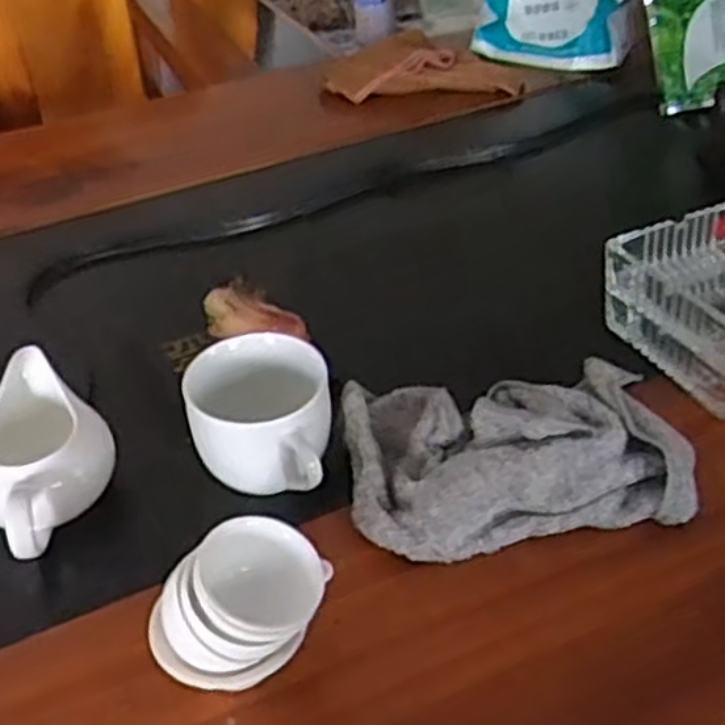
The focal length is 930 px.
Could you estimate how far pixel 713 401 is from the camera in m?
0.534

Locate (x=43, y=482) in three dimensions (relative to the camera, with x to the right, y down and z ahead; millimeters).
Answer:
(-162, 61, 475)

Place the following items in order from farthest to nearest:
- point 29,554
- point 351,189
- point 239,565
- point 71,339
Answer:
point 351,189 → point 71,339 → point 29,554 → point 239,565

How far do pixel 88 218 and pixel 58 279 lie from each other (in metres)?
0.075

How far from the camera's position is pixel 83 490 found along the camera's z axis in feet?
1.630

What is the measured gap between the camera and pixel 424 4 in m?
1.457

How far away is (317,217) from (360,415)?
0.292 meters

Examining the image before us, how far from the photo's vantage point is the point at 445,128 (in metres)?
0.887

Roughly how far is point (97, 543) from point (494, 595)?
21.9 centimetres

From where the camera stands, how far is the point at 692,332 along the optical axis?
1.714 feet

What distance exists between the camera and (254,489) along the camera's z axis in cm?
49.8

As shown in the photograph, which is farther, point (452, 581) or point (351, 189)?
point (351, 189)

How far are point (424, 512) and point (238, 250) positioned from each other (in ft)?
1.119

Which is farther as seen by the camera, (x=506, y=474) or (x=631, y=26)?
(x=631, y=26)

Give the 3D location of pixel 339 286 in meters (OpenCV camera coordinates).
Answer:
(-0.017, -0.057, 0.693)

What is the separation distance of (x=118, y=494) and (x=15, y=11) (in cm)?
132.1

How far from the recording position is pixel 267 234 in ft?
2.430

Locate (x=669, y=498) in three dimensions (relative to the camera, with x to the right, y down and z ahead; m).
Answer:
(0.156, 0.069, 0.469)

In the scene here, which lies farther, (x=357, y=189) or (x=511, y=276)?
(x=357, y=189)

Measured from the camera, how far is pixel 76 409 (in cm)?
50.1

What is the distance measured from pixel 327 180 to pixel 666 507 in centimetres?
42.8

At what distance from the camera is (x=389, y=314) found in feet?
2.160

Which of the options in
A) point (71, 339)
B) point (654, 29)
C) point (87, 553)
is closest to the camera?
point (87, 553)
